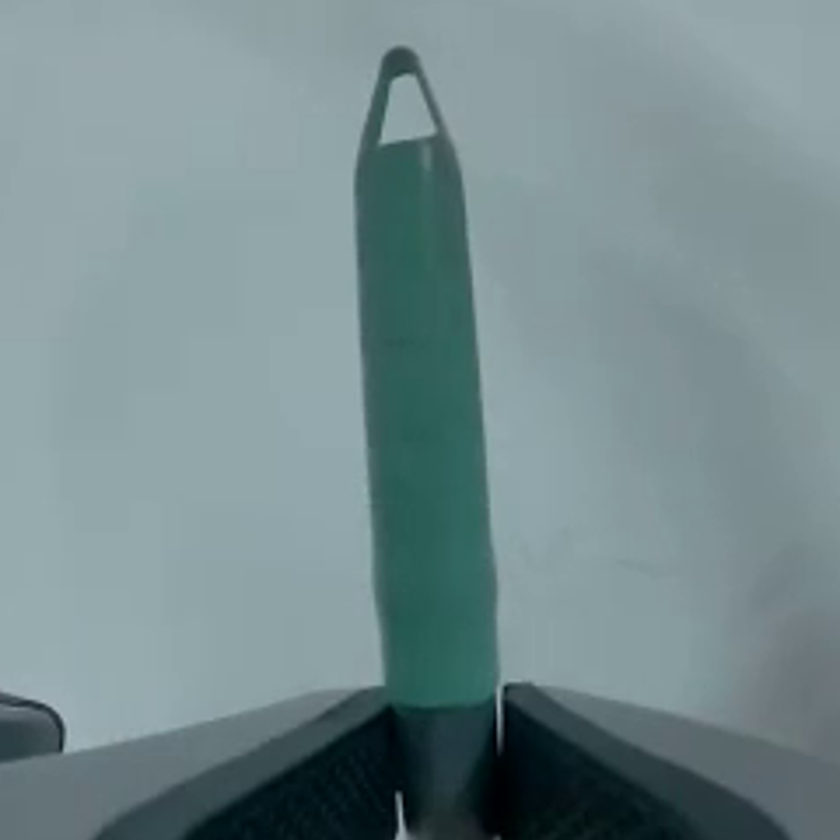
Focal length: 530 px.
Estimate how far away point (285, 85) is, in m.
0.38
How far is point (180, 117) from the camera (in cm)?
38.6
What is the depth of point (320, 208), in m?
0.38
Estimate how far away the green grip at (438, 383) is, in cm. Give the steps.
True span ≈ 2.2 cm
Endpoints: (365, 387), (481, 381)
Apparent span = √((481 - 365)² + (387 - 381)²) = 116 px
Depth = focal length × true span / apparent span = 530 × 2.2 / 116 = 10.1 cm
